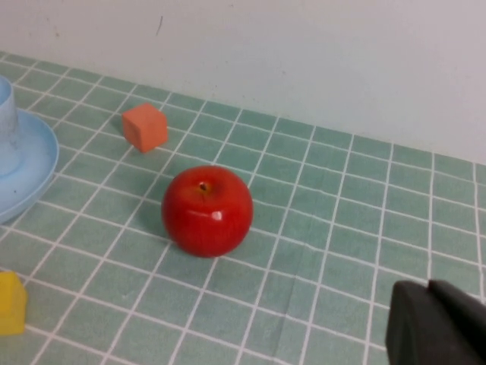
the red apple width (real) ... 7.9 centimetres
